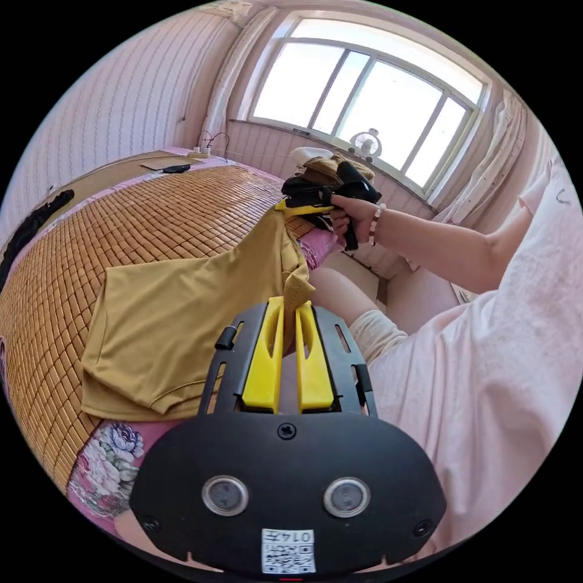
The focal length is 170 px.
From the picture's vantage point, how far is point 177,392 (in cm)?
20.5

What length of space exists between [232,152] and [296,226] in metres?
1.911

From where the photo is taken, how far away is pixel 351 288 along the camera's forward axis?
1.332 feet

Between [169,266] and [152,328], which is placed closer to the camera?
[152,328]

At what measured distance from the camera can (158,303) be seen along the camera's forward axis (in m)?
0.270

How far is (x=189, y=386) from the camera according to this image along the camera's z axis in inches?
8.60

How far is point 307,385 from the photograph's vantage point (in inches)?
2.62

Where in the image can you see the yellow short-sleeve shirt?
(176, 316)

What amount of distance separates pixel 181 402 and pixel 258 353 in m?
0.240

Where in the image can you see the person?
(486, 364)

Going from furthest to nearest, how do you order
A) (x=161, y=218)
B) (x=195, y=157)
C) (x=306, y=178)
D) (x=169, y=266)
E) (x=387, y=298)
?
(x=387, y=298) → (x=195, y=157) → (x=306, y=178) → (x=161, y=218) → (x=169, y=266)

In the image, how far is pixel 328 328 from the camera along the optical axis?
9.5cm

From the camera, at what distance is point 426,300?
3.122ft

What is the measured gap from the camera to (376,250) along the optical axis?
5.345ft

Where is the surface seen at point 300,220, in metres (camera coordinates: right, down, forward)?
(0.028, -0.337, 0.704)

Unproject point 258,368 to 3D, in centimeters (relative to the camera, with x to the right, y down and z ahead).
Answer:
(-1.6, 3.2, 7.3)

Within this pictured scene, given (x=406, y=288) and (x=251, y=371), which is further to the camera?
(x=406, y=288)

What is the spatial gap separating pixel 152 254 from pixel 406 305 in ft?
4.939

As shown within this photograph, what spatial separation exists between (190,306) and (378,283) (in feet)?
5.951

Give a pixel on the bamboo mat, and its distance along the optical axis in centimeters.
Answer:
(152, 218), 42.5 centimeters
